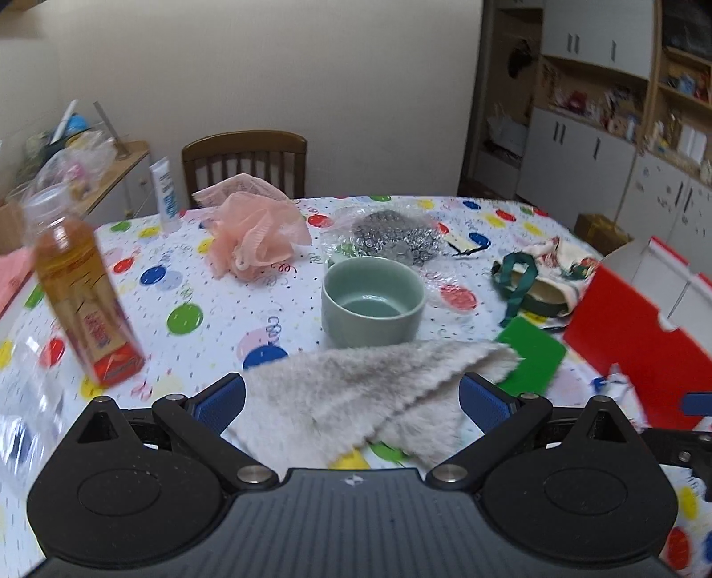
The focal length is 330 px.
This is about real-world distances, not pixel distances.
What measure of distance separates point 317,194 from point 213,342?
3.359 ft

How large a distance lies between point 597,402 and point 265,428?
0.663 feet

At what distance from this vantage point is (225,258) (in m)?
0.37

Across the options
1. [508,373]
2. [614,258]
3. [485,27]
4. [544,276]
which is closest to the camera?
[508,373]

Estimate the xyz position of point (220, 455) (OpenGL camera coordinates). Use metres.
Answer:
(-0.029, -0.035, -0.062)

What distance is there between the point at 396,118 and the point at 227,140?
0.62m

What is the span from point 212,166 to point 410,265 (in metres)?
0.93

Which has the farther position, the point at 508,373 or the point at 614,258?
the point at 614,258

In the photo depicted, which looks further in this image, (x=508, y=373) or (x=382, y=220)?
(x=382, y=220)

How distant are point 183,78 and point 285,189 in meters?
0.56

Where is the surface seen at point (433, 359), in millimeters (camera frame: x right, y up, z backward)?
(59, -47, -238)

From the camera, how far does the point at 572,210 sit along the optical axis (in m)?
1.90

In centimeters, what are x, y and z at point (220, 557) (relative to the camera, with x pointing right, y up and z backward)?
(-1.9, -3.8, -3.4)

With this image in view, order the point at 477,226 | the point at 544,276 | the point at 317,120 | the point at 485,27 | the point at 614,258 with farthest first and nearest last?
1. the point at 485,27
2. the point at 317,120
3. the point at 477,226
4. the point at 544,276
5. the point at 614,258

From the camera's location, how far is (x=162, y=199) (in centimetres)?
42.9

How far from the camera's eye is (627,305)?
24.3 cm

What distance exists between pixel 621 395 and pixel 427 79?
124.4 cm

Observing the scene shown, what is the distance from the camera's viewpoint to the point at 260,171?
1089 millimetres

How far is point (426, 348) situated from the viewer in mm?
244

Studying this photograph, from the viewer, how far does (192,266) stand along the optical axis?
0.40 m

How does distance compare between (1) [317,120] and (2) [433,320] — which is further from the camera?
(1) [317,120]

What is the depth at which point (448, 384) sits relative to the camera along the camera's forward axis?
0.785ft

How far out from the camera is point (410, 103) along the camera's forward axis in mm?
1102
